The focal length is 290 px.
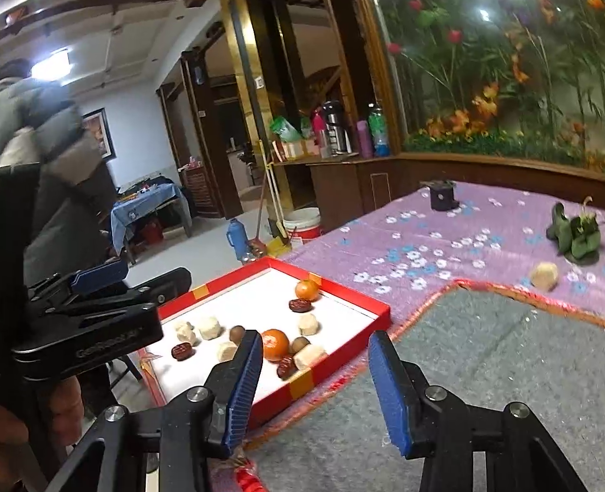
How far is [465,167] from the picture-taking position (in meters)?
1.258

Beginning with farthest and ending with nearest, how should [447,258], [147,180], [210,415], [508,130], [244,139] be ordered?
1. [244,139]
2. [147,180]
3. [508,130]
4. [447,258]
5. [210,415]

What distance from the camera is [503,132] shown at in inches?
42.93

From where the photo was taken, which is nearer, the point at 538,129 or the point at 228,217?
the point at 538,129

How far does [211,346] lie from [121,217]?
3.434 m

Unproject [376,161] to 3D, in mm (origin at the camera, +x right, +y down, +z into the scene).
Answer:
(429, -495, 1598)

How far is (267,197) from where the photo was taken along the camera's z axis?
249.9 cm

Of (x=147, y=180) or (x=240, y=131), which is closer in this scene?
(x=147, y=180)

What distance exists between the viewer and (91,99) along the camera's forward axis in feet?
11.114

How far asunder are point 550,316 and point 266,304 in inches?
14.72

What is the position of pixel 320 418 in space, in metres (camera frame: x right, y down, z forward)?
(0.014, 0.144, 0.211)

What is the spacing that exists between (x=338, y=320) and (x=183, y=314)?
235 mm

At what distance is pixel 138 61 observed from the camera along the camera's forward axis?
3258 mm

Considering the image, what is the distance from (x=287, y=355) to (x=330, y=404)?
0.069 metres

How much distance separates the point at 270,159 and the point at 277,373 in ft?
7.160

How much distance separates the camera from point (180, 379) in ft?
0.903

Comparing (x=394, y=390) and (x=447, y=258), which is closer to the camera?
(x=394, y=390)

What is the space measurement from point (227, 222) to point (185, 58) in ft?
7.808

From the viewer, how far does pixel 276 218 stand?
2.496 meters

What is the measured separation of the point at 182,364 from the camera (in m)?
0.298

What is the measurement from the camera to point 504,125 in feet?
3.521

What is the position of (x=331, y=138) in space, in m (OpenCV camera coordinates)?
(0.199, -0.761, 1.943)

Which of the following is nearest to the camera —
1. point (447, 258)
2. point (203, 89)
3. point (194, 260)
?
point (447, 258)
